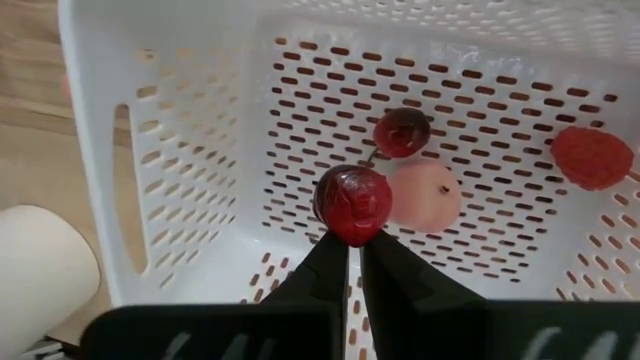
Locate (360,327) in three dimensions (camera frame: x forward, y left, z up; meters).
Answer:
(0.158, -0.017, -0.072)

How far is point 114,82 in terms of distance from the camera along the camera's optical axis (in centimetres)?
8.8

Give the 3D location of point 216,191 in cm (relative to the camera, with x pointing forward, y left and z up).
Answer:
(15.6, 5.3, -0.5)

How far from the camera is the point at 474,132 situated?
0.481 feet

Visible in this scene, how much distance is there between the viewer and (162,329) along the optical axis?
0.035 meters

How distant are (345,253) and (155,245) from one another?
81mm

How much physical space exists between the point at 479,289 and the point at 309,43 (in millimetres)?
157

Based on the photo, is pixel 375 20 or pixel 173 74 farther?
pixel 375 20

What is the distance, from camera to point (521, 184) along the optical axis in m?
0.151

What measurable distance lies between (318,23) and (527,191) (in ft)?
0.405

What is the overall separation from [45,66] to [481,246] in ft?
0.898

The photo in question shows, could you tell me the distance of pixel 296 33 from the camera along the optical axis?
145 mm

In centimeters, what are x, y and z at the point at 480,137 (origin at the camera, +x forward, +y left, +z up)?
(14.7, -7.0, 2.0)

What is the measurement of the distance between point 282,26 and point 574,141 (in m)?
0.133

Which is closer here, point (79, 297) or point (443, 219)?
point (443, 219)

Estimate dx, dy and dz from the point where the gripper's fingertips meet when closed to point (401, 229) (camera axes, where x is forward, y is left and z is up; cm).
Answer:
(6.7, -3.0, -0.8)

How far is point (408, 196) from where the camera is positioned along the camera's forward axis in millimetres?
138

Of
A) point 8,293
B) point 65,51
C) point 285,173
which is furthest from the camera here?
point 8,293

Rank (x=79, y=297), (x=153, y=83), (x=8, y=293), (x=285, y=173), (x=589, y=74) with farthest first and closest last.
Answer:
(x=79, y=297)
(x=8, y=293)
(x=285, y=173)
(x=589, y=74)
(x=153, y=83)

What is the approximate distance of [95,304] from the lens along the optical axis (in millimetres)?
271

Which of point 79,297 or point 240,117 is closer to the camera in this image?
point 240,117

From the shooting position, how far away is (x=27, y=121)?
21.4 cm

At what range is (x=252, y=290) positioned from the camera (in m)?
0.166

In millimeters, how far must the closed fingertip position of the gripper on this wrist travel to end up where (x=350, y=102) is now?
70

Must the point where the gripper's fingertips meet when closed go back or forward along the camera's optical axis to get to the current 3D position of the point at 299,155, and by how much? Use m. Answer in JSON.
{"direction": "forward", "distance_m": 0.059}

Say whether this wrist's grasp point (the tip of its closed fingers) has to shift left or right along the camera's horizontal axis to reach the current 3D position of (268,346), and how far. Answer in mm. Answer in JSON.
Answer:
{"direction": "left", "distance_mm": 17}
